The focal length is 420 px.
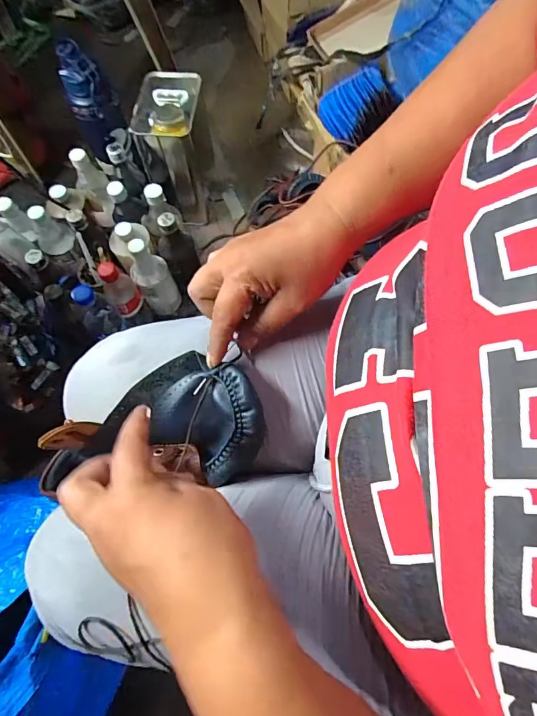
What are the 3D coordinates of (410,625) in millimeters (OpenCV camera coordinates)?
(66, 125, 191)

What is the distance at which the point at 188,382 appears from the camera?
32.4cm

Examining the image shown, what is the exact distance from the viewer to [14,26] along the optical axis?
3.819 feet

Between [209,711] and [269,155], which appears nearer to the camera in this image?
[209,711]

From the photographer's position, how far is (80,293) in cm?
65.4

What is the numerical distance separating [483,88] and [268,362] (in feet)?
0.746

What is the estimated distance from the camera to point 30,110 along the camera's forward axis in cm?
110.1

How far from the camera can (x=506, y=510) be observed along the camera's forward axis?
0.130 m

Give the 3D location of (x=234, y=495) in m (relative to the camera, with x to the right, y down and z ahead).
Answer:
(-0.026, 0.107, 0.319)

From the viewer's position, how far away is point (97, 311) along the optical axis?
2.420 ft

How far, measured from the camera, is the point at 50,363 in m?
0.747

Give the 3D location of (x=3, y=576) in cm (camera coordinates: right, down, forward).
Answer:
(-26.9, 22.2, 41.7)

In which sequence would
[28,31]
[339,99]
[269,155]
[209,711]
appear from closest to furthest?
[209,711], [339,99], [269,155], [28,31]

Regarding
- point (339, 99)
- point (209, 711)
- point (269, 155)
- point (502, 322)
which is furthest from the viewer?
point (269, 155)

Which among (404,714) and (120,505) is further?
(404,714)

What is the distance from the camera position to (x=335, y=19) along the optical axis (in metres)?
0.873

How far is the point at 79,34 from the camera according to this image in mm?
1183

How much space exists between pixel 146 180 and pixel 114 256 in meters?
0.205

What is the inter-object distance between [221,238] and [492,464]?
2.839 ft

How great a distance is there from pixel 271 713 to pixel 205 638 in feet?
0.124

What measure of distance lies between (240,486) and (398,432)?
169mm

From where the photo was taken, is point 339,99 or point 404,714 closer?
point 404,714

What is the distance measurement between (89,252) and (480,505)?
754 mm
